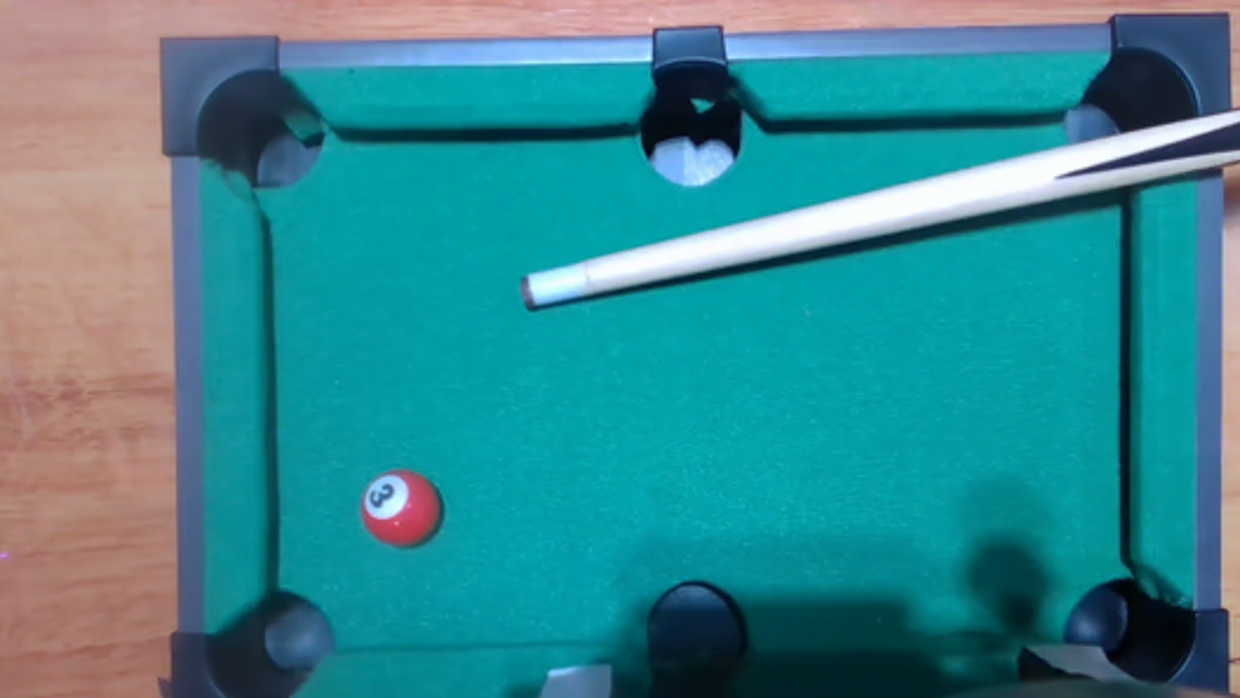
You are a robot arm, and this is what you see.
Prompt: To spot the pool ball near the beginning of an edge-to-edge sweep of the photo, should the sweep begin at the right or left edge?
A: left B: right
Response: A

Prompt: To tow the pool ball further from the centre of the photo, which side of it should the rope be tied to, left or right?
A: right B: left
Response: B

